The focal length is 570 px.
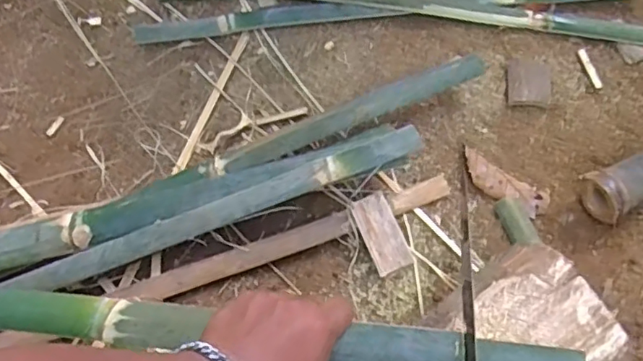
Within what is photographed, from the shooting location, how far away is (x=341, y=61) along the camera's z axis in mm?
732

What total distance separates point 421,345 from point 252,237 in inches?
9.83

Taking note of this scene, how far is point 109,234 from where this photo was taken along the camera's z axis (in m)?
0.600

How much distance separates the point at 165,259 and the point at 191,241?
0.110 feet

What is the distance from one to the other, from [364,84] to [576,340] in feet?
1.273

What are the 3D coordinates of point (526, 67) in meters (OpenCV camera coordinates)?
(0.250, -0.138, 0.698)

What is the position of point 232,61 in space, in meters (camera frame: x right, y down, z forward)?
(-0.113, -0.153, 0.734)

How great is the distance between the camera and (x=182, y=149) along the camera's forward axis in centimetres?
68.3

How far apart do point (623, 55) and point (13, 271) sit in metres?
0.763

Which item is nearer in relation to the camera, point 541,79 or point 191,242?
point 191,242

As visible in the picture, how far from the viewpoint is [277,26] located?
753 mm

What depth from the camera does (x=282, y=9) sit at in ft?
2.504

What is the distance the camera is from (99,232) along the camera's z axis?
599 mm

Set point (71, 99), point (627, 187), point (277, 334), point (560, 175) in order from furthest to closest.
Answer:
point (71, 99) → point (560, 175) → point (627, 187) → point (277, 334)

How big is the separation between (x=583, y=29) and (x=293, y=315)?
556mm

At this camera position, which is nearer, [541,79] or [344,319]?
[344,319]

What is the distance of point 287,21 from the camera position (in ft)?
2.475

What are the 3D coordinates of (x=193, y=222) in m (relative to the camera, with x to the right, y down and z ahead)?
(-0.132, 0.043, 0.594)

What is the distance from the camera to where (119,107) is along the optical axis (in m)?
0.714

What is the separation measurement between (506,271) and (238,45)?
44.9cm

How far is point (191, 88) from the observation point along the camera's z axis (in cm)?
72.7

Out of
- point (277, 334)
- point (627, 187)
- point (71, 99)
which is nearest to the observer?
point (277, 334)
